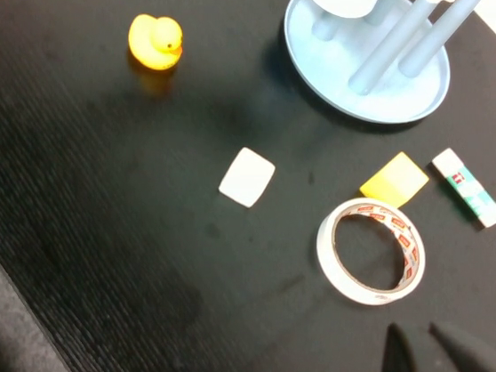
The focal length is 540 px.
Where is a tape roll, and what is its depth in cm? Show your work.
Pixel: (369, 250)
Opposite edges: (331, 213), (410, 292)
Size in the image = √((410 − 331)² + (292 − 213)²) = 112 px
Real size ≈ 9.3 cm
Distance = focal length × real size ÷ size in the image = 540 × 9.3 ÷ 112 = 44.8 cm
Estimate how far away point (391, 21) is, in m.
0.60
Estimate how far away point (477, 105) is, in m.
0.60
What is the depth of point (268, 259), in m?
0.46
